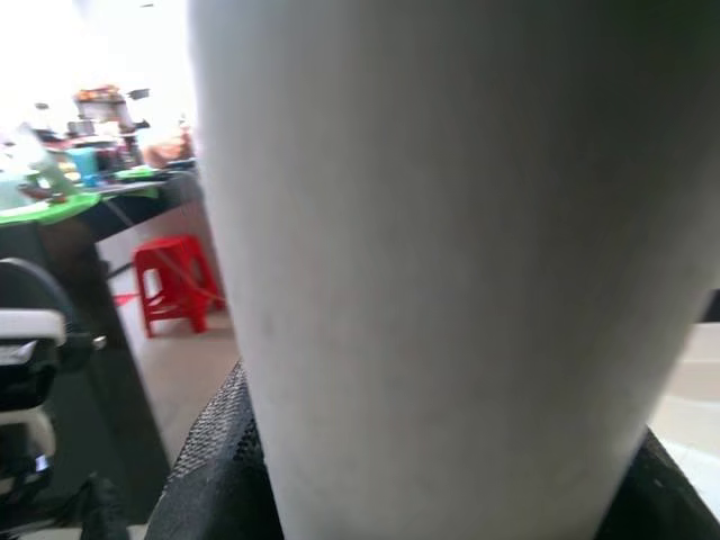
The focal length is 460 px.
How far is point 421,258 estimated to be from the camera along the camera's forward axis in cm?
5.2

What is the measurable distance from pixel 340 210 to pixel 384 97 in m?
0.01

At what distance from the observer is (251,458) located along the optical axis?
6.3cm

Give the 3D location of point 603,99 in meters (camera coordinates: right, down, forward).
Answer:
(0.025, -0.016, 0.045)

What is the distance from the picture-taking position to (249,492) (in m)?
0.06

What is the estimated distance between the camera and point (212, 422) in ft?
0.23

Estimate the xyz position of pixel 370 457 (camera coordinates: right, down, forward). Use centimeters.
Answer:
(0.3, 2.6, 6.1)

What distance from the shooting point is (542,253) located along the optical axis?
0.05 meters

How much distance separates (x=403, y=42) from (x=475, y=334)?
0.03 metres

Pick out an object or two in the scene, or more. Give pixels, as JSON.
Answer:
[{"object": "red plastic stool", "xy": [173, 281]}]

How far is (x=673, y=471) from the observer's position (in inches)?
2.52

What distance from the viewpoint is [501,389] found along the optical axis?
54 mm

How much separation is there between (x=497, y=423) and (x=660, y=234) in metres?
0.03

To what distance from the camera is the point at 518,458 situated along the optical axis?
59 mm

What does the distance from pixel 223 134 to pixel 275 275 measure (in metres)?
0.02
